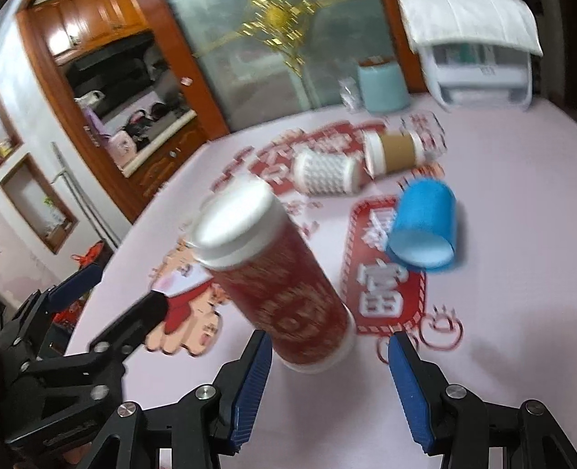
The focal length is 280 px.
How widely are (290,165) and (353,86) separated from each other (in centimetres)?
30.5

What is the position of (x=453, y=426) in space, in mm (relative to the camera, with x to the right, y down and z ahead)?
(44, 51, 52)

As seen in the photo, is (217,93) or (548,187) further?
(217,93)

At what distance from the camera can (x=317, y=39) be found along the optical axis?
2.204ft

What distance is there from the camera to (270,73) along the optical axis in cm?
78.7

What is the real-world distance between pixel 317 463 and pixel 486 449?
0.198 metres

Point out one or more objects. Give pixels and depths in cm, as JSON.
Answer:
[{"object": "red cup", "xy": [272, 276], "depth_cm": 17.1}, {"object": "blue cup", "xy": [426, 226], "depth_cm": 23.8}]

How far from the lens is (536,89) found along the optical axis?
482 millimetres

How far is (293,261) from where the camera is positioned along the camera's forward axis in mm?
178

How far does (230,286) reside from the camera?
0.172 metres

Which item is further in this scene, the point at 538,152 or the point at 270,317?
the point at 538,152

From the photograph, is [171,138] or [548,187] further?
[171,138]

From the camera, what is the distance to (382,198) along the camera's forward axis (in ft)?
1.259

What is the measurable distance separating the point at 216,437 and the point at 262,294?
0.118 meters

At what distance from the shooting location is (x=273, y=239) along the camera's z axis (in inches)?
6.44

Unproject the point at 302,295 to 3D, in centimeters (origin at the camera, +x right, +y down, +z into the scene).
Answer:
(0.9, 4.2, 18.9)

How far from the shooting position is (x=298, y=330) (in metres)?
0.201

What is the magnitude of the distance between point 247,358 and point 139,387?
337 millimetres
